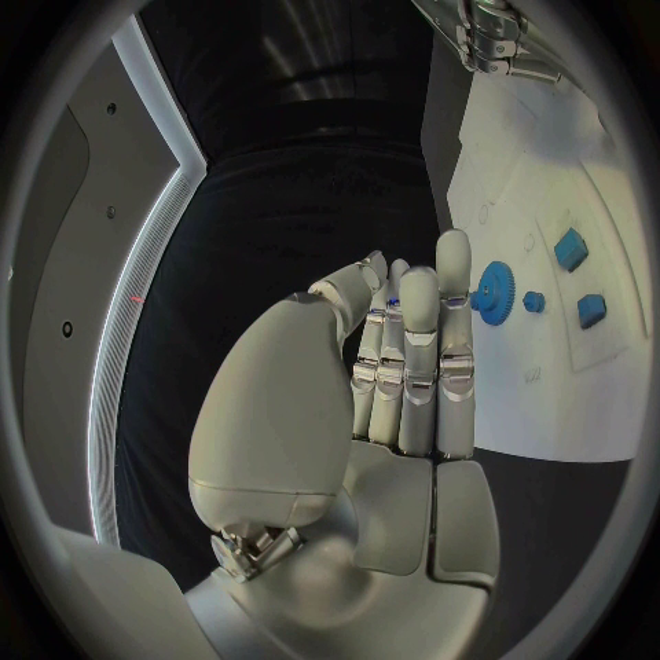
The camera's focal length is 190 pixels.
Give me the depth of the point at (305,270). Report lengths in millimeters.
739
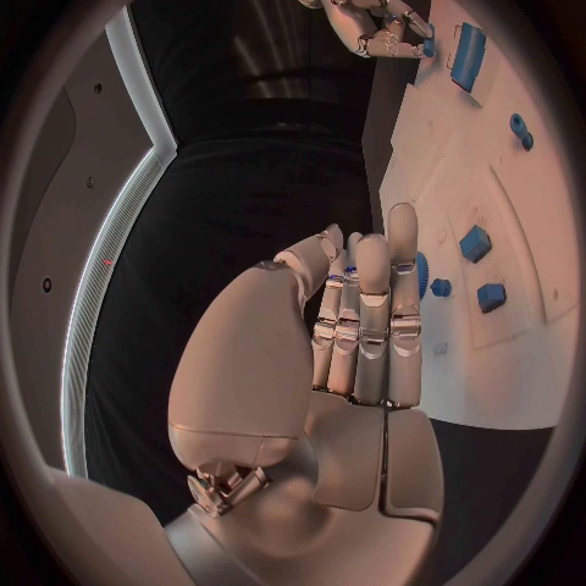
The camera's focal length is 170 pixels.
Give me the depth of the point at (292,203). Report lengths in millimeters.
826
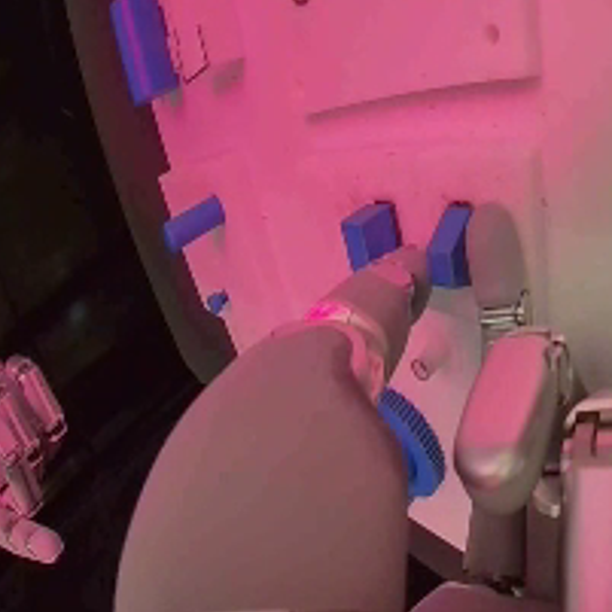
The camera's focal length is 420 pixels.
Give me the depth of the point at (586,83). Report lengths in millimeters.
83
